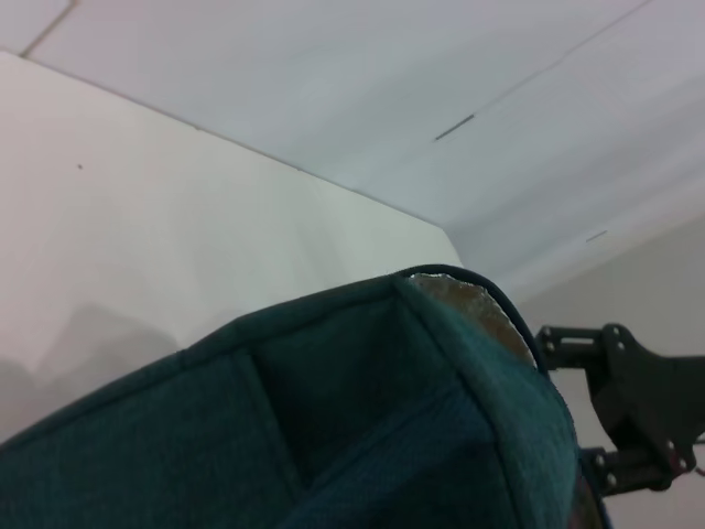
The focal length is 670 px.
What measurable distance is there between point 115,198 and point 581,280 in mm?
1421

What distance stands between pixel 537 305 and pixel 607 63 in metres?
1.09

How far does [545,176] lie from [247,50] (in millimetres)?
543

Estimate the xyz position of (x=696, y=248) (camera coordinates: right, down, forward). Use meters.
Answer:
(0.786, -0.043, 1.518)

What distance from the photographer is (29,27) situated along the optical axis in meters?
0.37

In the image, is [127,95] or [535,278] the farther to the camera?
[535,278]

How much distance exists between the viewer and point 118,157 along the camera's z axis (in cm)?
41.5

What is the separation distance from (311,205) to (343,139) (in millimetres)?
66

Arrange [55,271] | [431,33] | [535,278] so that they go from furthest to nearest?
[535,278] > [431,33] > [55,271]

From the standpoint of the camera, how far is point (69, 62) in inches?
15.76

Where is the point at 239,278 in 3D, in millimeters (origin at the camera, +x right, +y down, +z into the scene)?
(-73, 7, 461)

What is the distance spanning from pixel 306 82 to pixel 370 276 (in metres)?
0.21

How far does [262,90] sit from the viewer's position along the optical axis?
19.28 inches

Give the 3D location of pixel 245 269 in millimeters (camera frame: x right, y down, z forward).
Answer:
(-71, 1, 472)

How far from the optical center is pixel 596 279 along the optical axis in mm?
1611

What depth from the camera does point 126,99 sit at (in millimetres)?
448

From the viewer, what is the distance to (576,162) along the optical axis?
2.851ft

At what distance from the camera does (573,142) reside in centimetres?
80.4

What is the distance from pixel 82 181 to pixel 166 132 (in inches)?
4.14

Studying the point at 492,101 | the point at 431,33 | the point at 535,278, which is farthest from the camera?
the point at 535,278

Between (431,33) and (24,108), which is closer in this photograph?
(24,108)

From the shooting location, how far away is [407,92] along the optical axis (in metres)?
0.56
